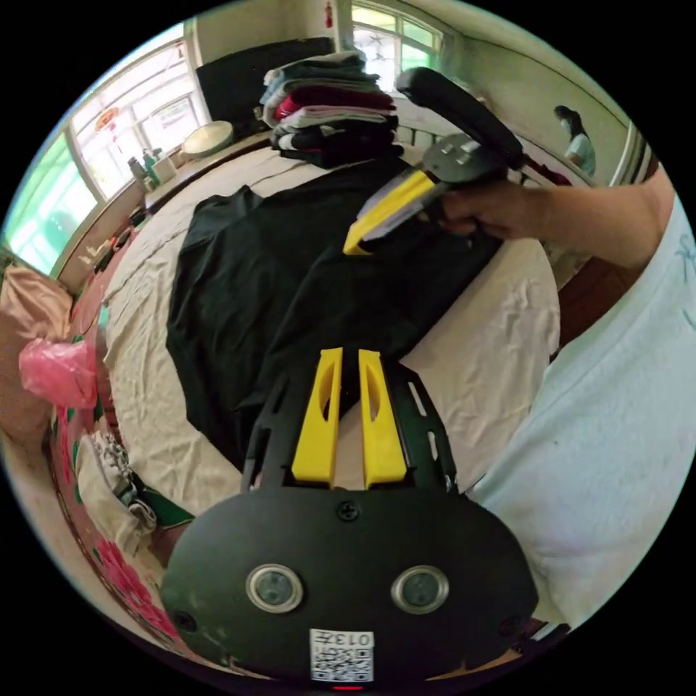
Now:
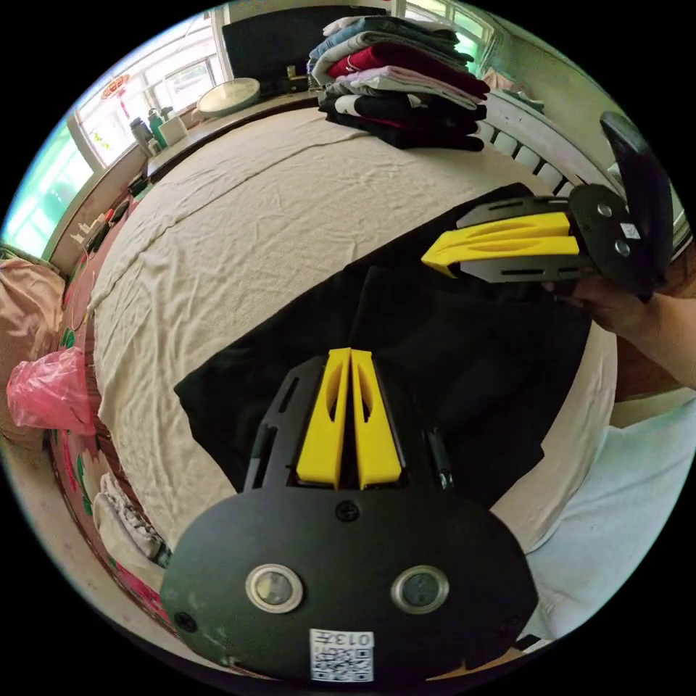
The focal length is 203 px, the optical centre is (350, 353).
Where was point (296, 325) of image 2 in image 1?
[234, 275]
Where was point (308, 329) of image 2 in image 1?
[240, 276]
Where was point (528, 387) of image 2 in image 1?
[400, 291]
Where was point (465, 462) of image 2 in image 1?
[334, 340]
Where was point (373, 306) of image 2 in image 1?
[278, 259]
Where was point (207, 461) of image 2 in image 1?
[171, 364]
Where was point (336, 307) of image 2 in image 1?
[256, 263]
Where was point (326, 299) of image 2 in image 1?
[252, 260]
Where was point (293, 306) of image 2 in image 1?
[234, 266]
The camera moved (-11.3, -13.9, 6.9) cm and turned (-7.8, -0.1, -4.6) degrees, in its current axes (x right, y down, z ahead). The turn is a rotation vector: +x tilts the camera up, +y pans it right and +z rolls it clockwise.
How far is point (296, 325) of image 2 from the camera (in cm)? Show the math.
Match in image 1: (234, 275)
Lens distortion: too large to triangulate
Depth ~ 17.3 cm
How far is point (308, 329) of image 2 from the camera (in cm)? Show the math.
Match in image 1: (240, 276)
Lens distortion: too large to triangulate
Depth ~ 17.3 cm
